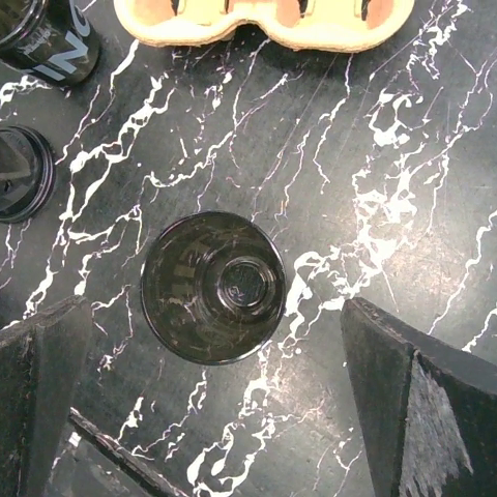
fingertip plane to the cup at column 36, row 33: 9.7 in
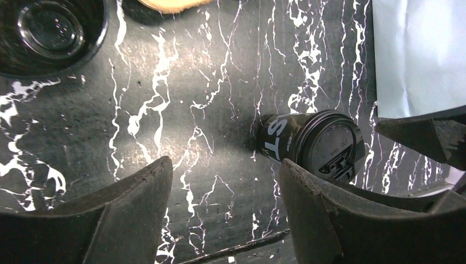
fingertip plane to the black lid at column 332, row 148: 2.4 in
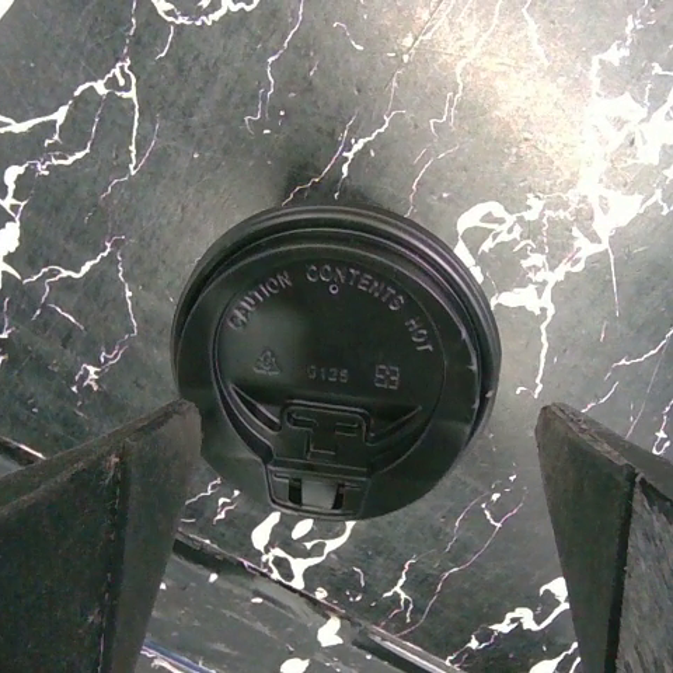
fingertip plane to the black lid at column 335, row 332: 0.7 in
